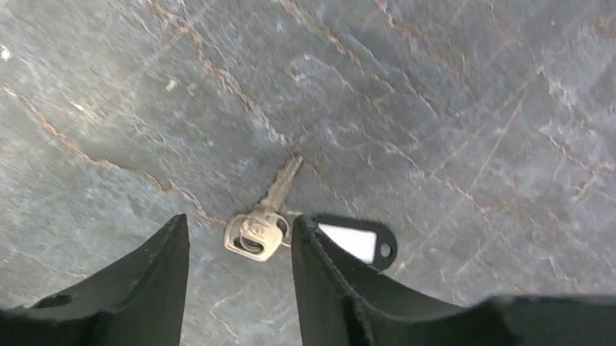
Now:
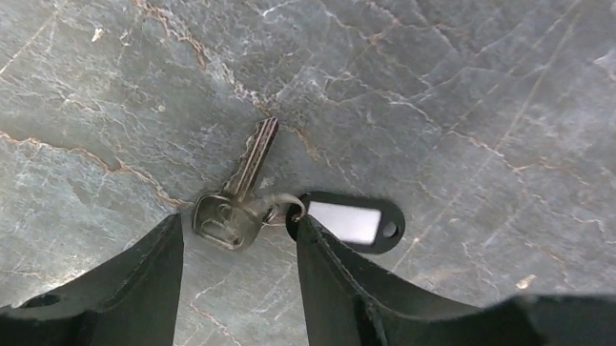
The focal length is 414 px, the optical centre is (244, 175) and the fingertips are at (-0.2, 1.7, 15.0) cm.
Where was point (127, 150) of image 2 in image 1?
[179, 174]
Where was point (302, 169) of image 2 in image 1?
[314, 199]
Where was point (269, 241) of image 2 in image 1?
[282, 258]
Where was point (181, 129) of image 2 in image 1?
[224, 160]
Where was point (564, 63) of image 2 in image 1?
[516, 129]
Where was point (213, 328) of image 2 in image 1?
[226, 336]
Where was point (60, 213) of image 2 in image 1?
[116, 223]
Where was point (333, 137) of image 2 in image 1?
[340, 175]
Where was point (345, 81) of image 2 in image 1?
[353, 132]
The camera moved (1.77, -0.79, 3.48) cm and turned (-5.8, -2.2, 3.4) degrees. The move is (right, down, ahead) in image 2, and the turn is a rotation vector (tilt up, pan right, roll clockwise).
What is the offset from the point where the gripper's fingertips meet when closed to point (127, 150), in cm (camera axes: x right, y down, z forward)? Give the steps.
Match in image 1: (179, 174)
Lens distortion: small
Corrected for the turn = (179, 174) rotated by (5.8, 2.2, -3.4) degrees = (194, 135)
Disparity in x = 194 - 127 = 67 px
Pixels from centre = 194 - 244 = -50 px
Depth = (focal length · move right - pixels from centre · move ahead) / disparity = (414 · 1.77 - (-50) · 3.48) / 67 = (732.78 - (-174)) / 67 = 906.78 / 67 = 13.5 cm
Right of the camera = (x - centre x) · depth / focal length = (127 - 244) · 13.5 / 414 = -3.8 cm
Down from the camera = (y - centre y) · depth / focal length = (150 - 175) · 13.5 / 414 = -0.8 cm
From the fingertips = (right, down, depth) - fingertips = (-3.8, -0.8, 13.5) - (-0.2, 1.7, 15.0) = (-3.6, -2.5, -1.5) cm
Between the fingers? no
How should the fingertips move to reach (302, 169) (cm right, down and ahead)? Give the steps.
Match in image 1: (314, 199)
Lens distortion: small
Corrected for the turn = (314, 199) rotated by (5.8, 2.2, -3.4) degrees = (331, 152)
Disparity in x = 331 - 302 = 29 px
Pixels from centre = 331 - 244 = 87 px
Depth = (focal length · move right - pixels from centre · move ahead) / disparity = (414 · 1.77 - 87 · 3.48) / 29 = (732.78 - 302.76) / 29 = 430.02 / 29 = 14.8 cm
Right of the camera = (x - centre x) · depth / focal length = (302 - 244) · 14.8 / 414 = 2.1 cm
Down from the camera = (y - centre y) · depth / focal length = (169 - 175) · 14.8 / 414 = -0.2 cm
From the fingertips = (right, down, depth) - fingertips = (2.1, -0.2, 14.8) - (-0.2, 1.7, 15.0) = (2.3, -1.9, -0.2) cm
Between the fingers? maybe
